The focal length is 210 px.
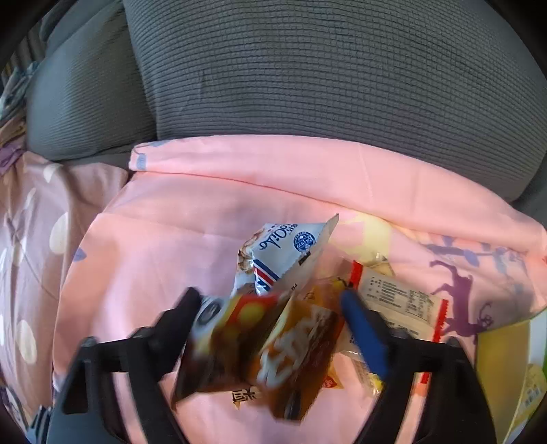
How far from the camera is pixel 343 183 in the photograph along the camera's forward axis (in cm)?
18.2

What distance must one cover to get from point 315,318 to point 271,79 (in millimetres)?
194

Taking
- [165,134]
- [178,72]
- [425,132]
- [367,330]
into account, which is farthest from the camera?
[165,134]

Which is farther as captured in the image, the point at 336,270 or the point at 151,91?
the point at 151,91

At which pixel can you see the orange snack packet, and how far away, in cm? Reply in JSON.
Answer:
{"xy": [294, 345], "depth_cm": 7.4}

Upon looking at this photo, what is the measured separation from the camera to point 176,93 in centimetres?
19.1

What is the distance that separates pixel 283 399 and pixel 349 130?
0.685 feet

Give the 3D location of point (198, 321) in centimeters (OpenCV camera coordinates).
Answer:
(-3.3, 3.9, 8.4)

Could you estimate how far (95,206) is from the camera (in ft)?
0.745

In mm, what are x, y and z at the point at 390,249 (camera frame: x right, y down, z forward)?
(106, 15, 167)

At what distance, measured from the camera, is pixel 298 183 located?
195 millimetres

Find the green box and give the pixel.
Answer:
(512, 369)

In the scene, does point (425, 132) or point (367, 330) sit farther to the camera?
point (425, 132)

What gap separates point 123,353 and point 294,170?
190mm

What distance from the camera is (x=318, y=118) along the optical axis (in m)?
0.174

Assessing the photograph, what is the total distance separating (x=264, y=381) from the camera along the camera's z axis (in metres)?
0.065

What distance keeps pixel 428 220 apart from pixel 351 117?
12.5cm

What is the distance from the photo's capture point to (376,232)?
17.6 centimetres

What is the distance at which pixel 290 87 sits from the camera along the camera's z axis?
0.158 m
